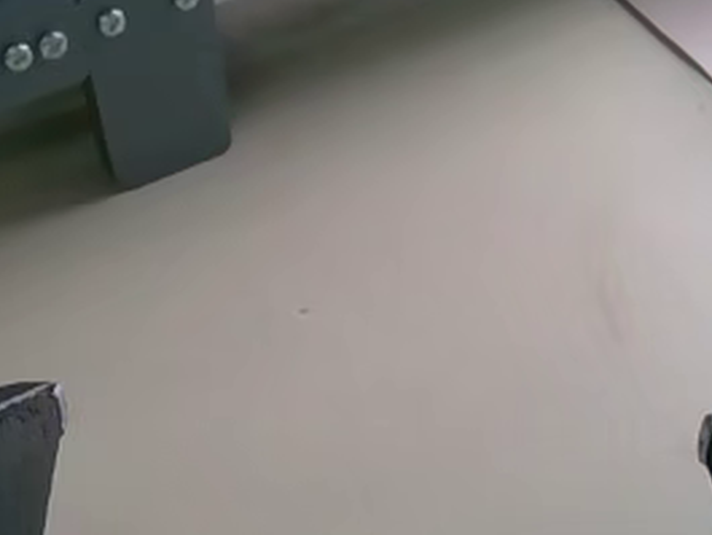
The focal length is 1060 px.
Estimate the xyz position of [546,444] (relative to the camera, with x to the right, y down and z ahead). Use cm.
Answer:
(4.8, 4.4, 26.5)

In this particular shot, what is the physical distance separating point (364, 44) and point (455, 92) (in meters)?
0.041

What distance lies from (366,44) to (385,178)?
0.234 ft

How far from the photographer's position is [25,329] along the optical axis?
0.296 m

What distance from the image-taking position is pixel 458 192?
33.7 centimetres

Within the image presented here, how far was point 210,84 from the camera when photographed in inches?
13.02

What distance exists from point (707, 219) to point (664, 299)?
0.038 m

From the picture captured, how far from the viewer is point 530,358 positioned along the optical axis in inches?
11.29

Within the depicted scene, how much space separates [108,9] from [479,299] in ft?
0.426

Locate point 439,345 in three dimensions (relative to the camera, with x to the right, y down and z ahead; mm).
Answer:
(23, 21, 290)

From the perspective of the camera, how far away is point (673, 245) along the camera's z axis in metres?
0.318

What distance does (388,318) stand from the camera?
0.298 meters

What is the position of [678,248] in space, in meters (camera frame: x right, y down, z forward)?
(0.094, -0.005, 0.317)

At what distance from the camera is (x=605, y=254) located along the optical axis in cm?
31.6

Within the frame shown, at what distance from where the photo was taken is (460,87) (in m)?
0.374

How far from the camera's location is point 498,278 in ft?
1.014
